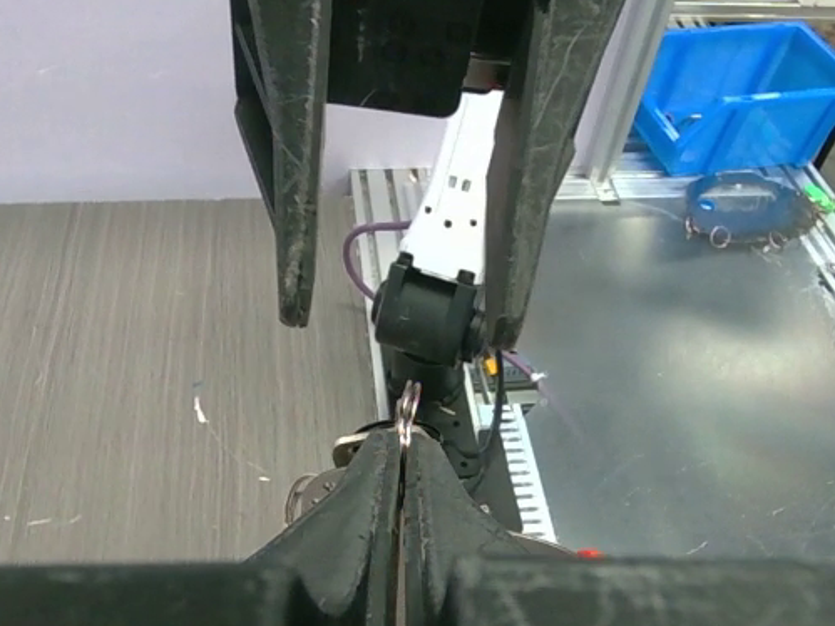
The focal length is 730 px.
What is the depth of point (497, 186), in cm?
16.7
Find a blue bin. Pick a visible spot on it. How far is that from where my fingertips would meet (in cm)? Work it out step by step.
Where the fingertips would meet: pixel (397, 444), depth ≈ 14.9 cm
Blue bin: pixel (718, 101), depth ≈ 80.4 cm
Ahead = object depth - fingertip depth = 80.4 - 14.9 = 65.5 cm
Right of the fingertips ≈ 34.8 cm
Down from the fingertips ≈ -30.5 cm
Straight-line distance = √(ahead² + right² + down²) = √(65.5² + 34.8² + (-30.5)²) = 80.2 cm
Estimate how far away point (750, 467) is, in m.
0.623
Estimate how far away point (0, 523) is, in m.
0.545
